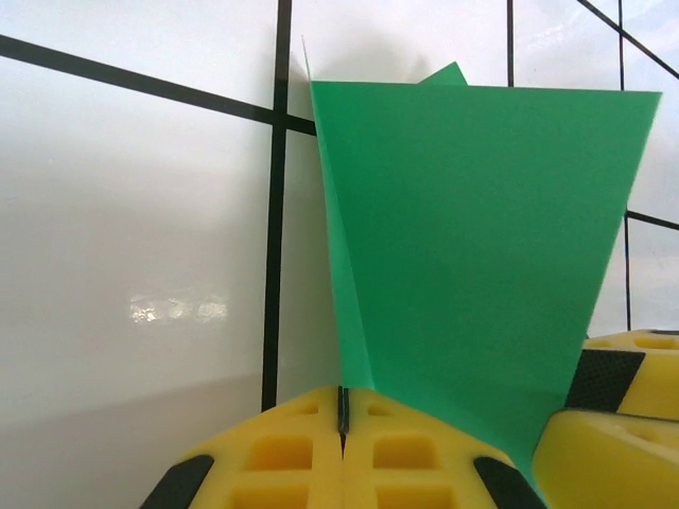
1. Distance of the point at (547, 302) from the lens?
106 mm.
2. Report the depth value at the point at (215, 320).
97 mm.
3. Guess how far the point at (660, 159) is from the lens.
249 mm.
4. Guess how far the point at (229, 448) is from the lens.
67 mm.
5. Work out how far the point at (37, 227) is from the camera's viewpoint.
79 mm.
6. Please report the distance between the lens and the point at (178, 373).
92 mm.
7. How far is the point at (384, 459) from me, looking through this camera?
72 mm.
